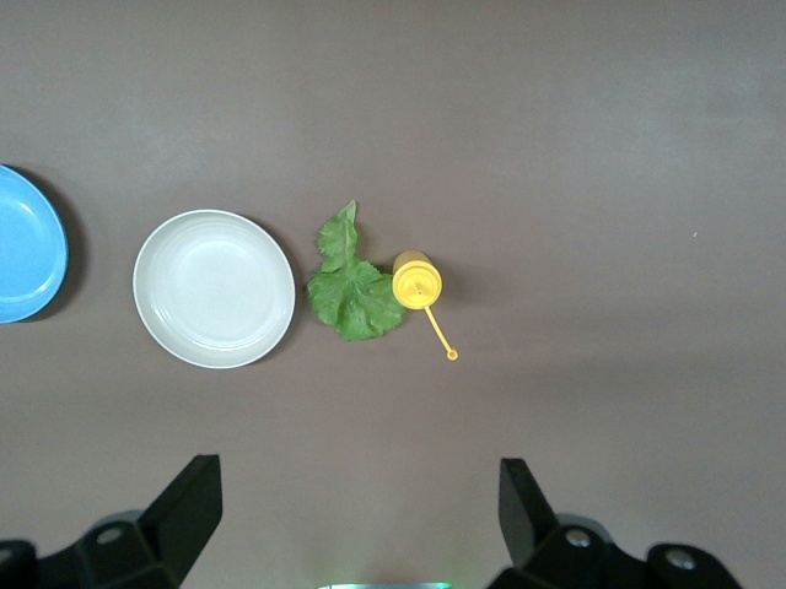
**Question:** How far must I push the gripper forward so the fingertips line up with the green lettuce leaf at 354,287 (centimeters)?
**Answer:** Approximately 42.9 cm.

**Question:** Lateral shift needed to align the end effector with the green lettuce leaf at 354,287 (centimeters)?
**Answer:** Left by 3.7 cm.

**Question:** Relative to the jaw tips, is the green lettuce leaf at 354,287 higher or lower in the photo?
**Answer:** Higher.

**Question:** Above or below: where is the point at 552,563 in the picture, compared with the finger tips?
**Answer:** Below.

